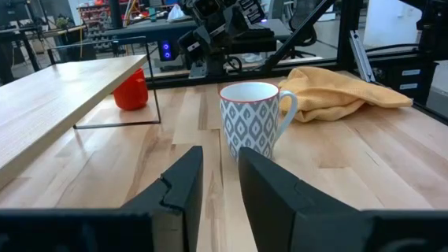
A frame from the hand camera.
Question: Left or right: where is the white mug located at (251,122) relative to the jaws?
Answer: I'd say right.

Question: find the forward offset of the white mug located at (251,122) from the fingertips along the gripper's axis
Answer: The white mug located at (251,122) is 20.0 cm ahead.

